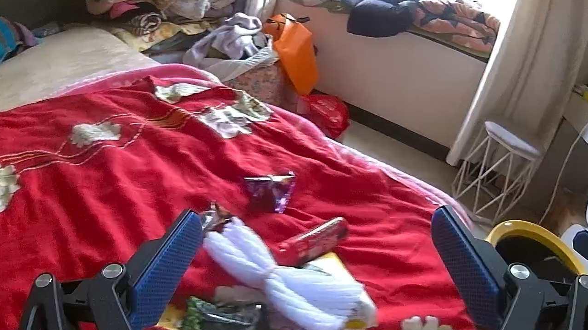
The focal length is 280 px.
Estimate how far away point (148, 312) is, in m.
0.062
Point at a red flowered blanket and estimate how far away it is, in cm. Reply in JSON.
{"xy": [84, 165], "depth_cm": 30.6}
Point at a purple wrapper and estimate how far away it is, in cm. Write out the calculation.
Position in the image: (272, 193)
Opposite edges: (249, 196), (291, 192)
Size in the image = sqrt((291 - 249)^2 + (196 - 192)^2) = 42 px
Actual size: about 5.6 cm
Distance from the camera = focal length * actual size / size in the image = 280 * 5.6 / 42 = 37.3 cm
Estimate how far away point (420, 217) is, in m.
0.382
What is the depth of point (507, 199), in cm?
119.4
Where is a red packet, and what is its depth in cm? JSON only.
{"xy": [313, 242], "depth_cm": 28.1}
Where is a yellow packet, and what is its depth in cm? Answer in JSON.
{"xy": [341, 268], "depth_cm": 25.7}
